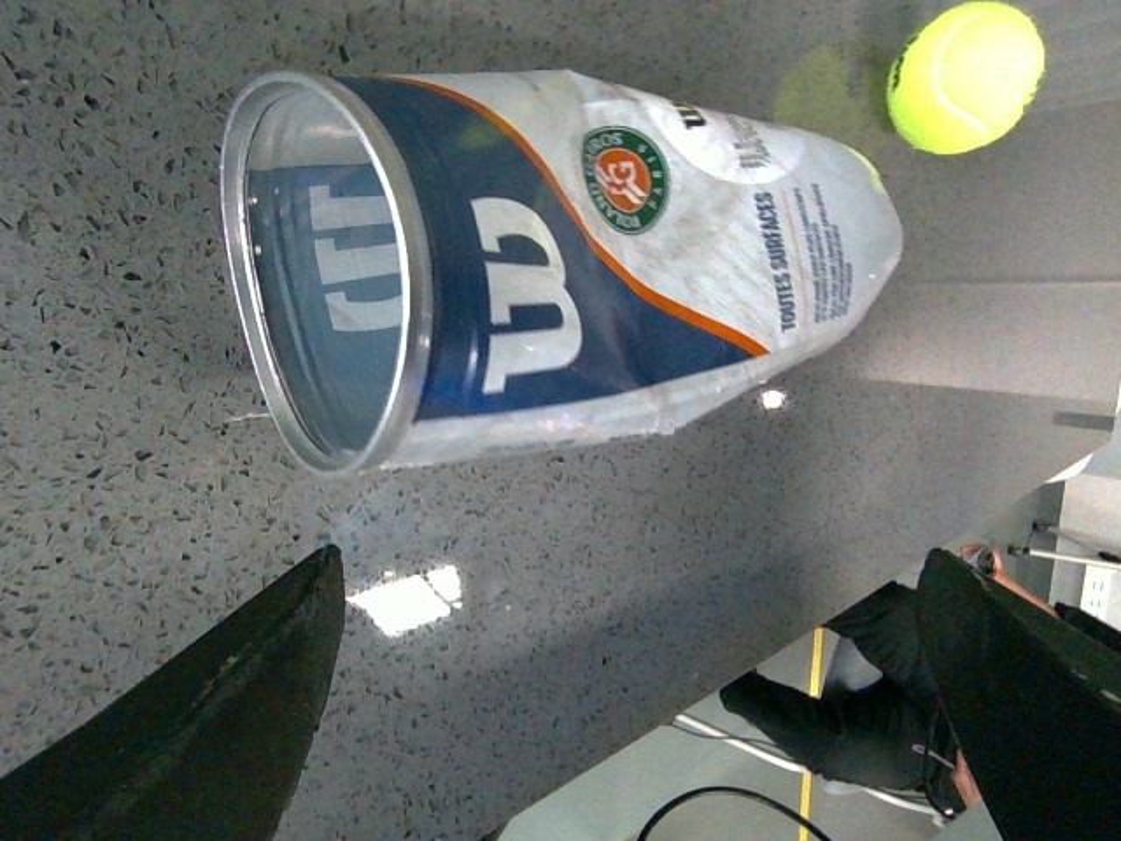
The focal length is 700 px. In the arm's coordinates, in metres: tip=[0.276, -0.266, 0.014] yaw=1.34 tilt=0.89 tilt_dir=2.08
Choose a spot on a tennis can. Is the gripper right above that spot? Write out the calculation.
Tennis can: pixel (561, 263)
Spot straight below the gripper: (304, 513)
Gap right in the image ~ 0.012 m
Gap up in the image ~ 0.053 m
Image right, in the arm's axes = (cos(yaw), sin(yaw)) = (cos(1.34), sin(1.34)) = (0.229, 0.973)
Image up, in the arm's axes = (-sin(yaw), cos(yaw)) = (-0.973, 0.229)
Move = gap right * image right + gap up * image up = 0.012 * (0.229, 0.973) + 0.053 * (-0.973, 0.229) = (-0.049, 0.024) m
New position = tip + move = (0.276, -0.266) + (-0.049, 0.024) = (0.227, -0.242) m
Distance to move = sqrt((-0.049)**2 + 0.024**2) = 0.055 m
Lined up (within 0.02 m)? 0.055 >= 0.02, so no
